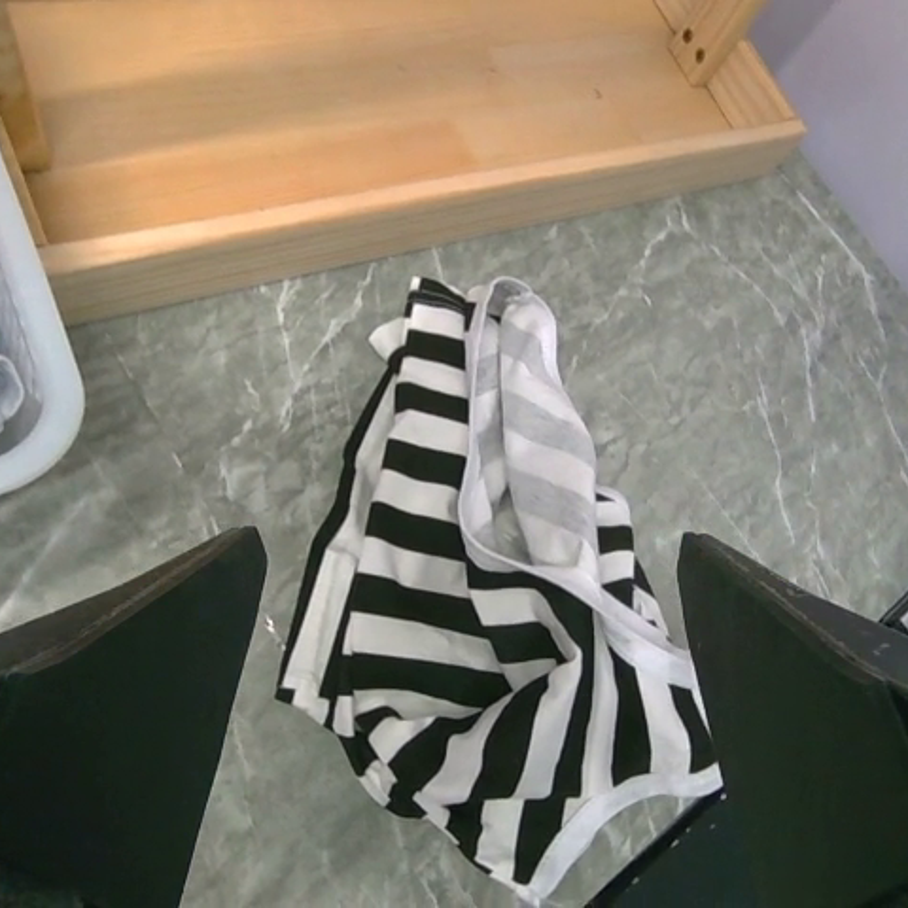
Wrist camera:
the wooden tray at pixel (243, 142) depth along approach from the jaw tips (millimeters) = 369
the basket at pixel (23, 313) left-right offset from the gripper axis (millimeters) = 184 to the left
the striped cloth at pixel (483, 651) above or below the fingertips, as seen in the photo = below
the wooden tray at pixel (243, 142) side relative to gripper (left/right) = left
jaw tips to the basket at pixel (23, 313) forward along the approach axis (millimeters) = 145
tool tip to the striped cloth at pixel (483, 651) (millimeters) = 252
